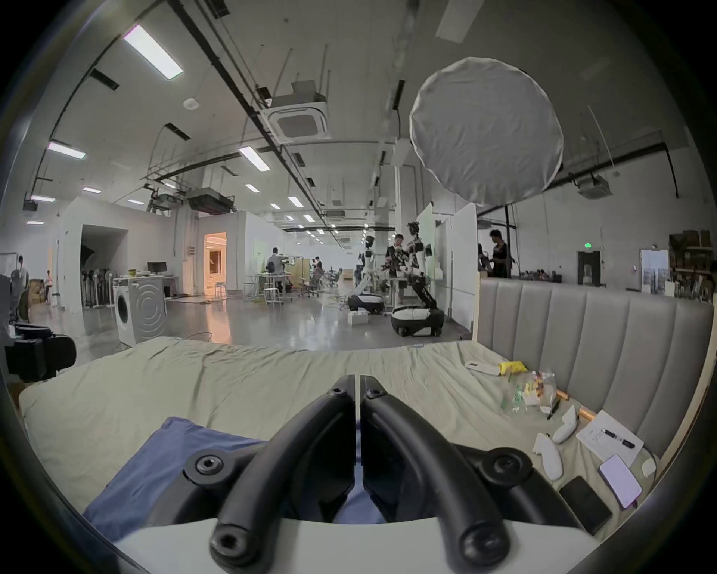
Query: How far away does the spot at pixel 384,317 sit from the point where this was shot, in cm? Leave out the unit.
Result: 384.8
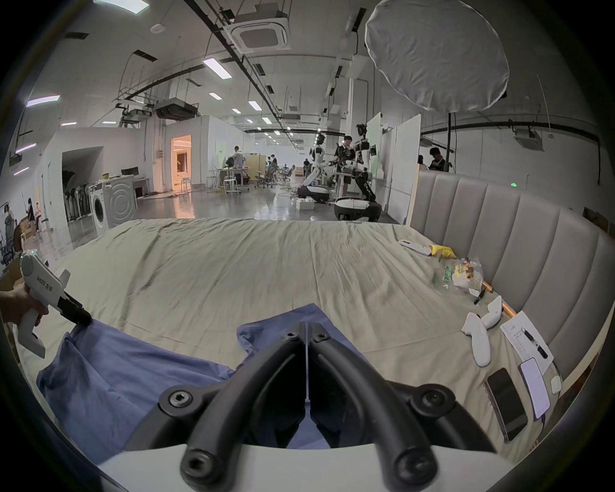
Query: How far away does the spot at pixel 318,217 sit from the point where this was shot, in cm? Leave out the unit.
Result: 297.6
